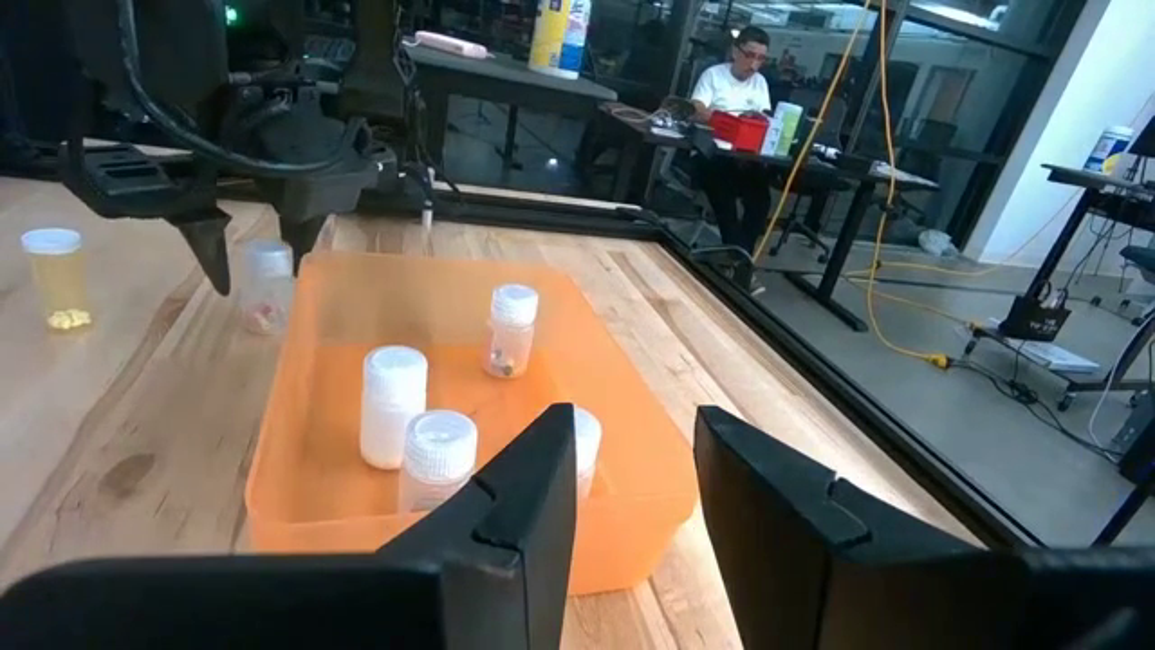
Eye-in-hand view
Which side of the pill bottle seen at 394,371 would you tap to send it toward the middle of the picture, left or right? left
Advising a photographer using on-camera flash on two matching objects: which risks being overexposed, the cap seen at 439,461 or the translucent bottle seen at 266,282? the cap
